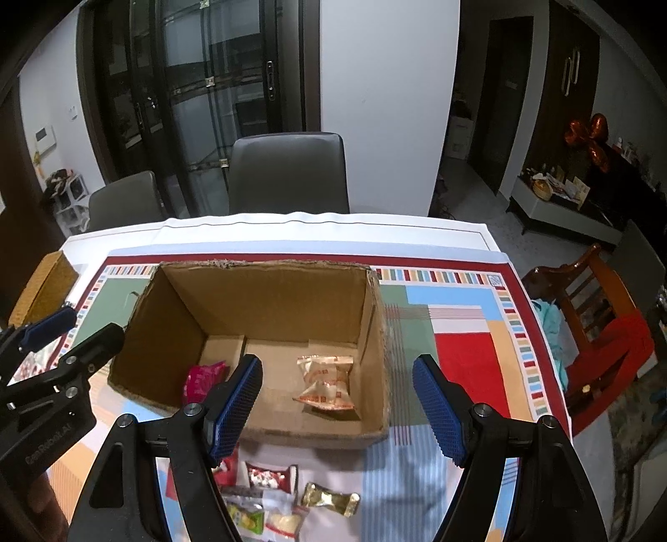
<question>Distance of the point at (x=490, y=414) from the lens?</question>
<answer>7 cm.</answer>
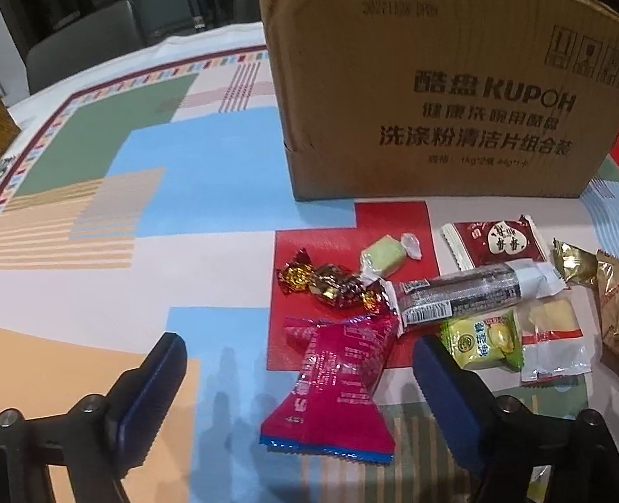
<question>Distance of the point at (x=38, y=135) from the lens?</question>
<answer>36 cm.</answer>
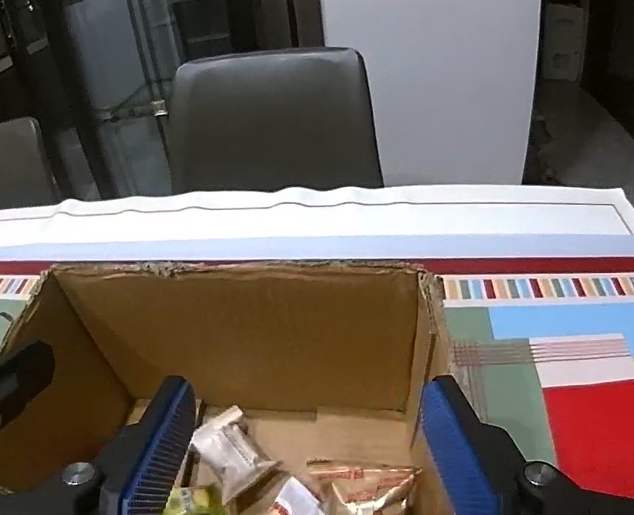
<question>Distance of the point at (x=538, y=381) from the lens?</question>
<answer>33 cm.</answer>
